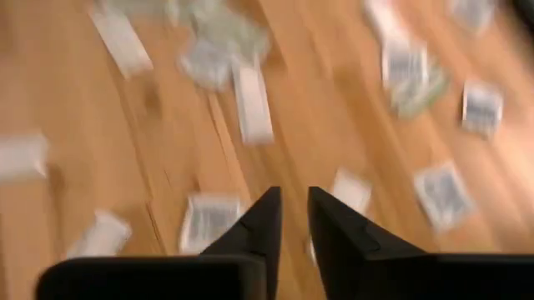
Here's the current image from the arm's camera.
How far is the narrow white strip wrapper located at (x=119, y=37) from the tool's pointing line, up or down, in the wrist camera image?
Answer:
6.9 centimeters up
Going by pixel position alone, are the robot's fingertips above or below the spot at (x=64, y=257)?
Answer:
above
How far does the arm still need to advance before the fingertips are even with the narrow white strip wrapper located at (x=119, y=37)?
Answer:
22.9 centimeters
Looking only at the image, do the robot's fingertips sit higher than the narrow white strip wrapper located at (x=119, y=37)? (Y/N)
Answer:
N
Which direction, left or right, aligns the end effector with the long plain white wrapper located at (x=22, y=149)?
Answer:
left
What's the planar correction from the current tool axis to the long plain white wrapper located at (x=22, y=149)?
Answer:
25.6 centimeters to the left, then 3.6 centimeters down
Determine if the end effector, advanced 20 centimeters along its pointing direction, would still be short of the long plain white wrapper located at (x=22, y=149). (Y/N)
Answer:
N
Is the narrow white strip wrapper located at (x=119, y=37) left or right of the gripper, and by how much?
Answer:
18.3 centimeters to the left
